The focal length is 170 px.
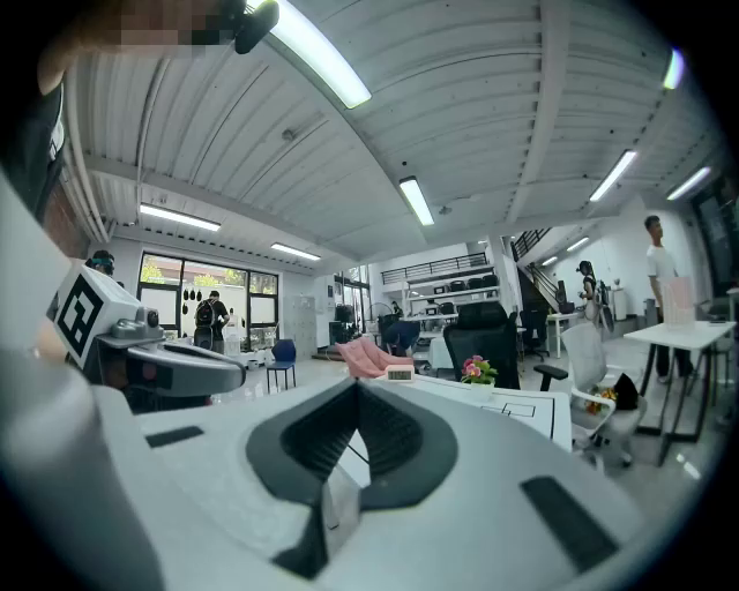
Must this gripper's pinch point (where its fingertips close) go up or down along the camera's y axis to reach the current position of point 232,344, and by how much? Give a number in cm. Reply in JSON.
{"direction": "down", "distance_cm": 100.4}

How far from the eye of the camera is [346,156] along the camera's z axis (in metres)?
1.615

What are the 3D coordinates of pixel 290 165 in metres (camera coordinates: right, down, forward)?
(-0.809, -1.499, 1.652)

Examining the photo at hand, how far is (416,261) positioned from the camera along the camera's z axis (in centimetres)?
582.3

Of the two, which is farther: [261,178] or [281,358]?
[281,358]

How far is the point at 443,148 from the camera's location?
151.3cm

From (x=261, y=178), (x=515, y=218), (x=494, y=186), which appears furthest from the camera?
(x=515, y=218)

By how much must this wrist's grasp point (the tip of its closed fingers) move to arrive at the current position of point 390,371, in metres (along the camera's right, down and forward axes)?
(0.147, 0.299, 0.666)

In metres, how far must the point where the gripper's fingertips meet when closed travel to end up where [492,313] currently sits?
1.235

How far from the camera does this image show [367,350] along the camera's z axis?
6.800 ft

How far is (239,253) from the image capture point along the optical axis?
3590mm

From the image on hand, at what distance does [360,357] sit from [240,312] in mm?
3592

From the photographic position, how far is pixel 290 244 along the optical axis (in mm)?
3499

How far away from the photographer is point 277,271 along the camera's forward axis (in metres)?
4.605

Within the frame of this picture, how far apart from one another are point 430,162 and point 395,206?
90.1 cm

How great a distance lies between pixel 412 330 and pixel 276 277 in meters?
4.047

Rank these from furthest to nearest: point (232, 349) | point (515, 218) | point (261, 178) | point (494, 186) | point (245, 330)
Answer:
1. point (245, 330)
2. point (232, 349)
3. point (515, 218)
4. point (494, 186)
5. point (261, 178)

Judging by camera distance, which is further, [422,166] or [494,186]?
[494,186]

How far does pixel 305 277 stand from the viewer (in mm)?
5245

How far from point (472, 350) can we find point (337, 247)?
3.485 m

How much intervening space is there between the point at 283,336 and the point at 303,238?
277.6cm

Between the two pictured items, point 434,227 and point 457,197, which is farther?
point 434,227

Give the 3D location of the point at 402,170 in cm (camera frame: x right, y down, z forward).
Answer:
(52.1, -158.1, 188.6)

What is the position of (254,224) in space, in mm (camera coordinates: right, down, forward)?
(-1795, -1210, 2569)

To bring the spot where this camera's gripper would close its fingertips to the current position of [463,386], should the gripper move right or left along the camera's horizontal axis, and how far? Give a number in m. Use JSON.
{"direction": "right", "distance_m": 0.427}

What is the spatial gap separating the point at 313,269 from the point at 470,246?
6039 millimetres

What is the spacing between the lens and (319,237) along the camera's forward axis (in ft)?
11.324
